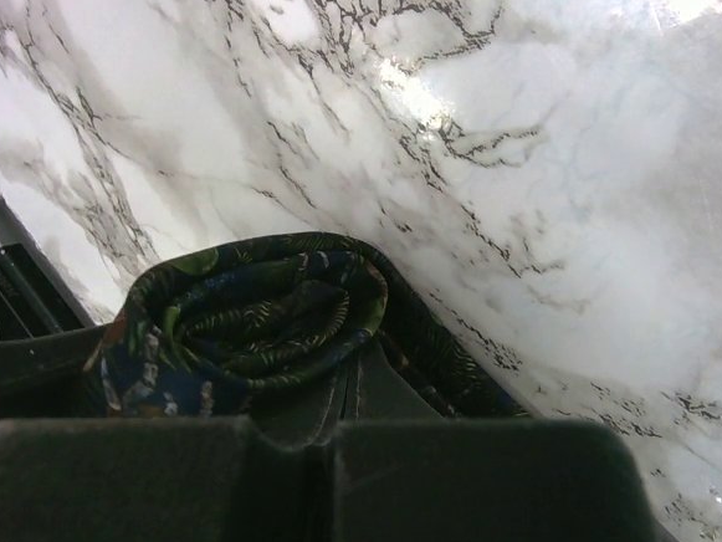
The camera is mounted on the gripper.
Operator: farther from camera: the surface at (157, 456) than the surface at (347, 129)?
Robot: nope
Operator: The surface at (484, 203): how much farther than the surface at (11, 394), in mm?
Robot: Approximately 41 millimetres.
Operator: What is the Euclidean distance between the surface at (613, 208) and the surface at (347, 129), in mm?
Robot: Straight line: 72 millimetres.
